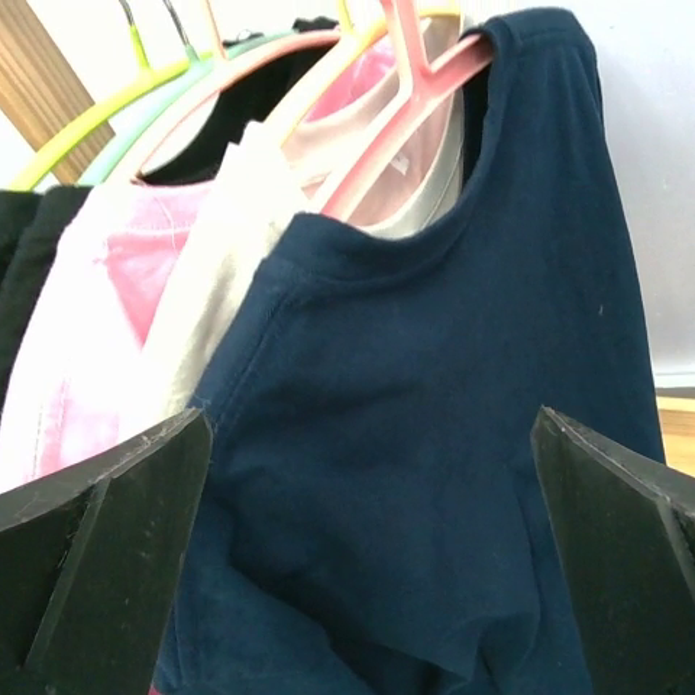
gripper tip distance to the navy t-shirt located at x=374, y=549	123 mm
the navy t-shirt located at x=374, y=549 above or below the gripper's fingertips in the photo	below
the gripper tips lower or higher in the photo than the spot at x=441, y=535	higher
